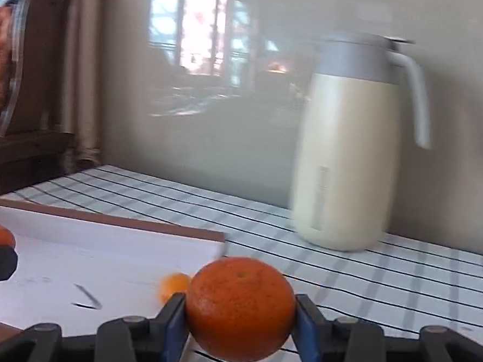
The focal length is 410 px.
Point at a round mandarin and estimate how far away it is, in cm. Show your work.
Location: (240, 299)
Opposite edges: (186, 310), (295, 310)
Size in the image = 295 - 186 = 109 px
Physical size ≈ 3.5 cm
Distance = focal length × physical size / size in the image = 410 × 3.5 / 109 = 13.2 cm
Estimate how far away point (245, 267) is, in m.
0.134
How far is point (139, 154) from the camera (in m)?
0.825
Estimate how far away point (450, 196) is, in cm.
55.7
